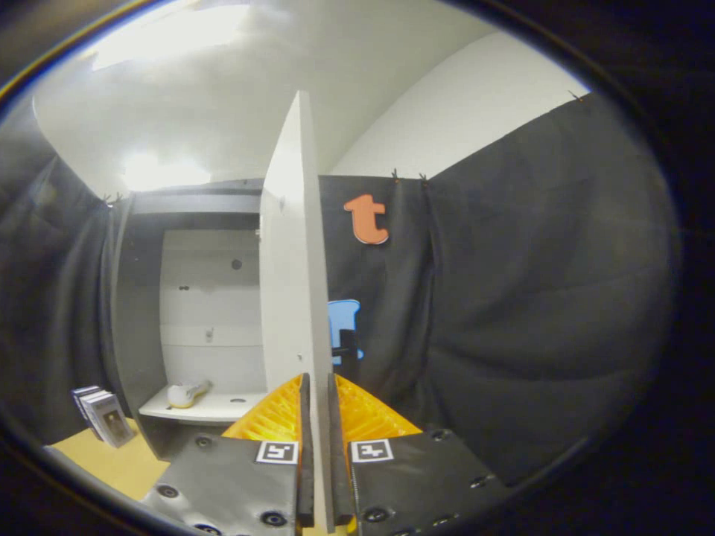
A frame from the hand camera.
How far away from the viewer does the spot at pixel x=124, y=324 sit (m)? Approximately 0.339 m.
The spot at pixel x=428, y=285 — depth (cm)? Approximately 107.7 cm.
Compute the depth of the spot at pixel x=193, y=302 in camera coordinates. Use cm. Approximately 64.3 cm.
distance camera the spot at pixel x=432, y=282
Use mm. Approximately 1083 mm.
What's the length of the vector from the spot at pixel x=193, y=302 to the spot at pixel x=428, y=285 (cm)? Approximately 94.9 cm.
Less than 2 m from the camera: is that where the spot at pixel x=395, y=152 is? Yes.
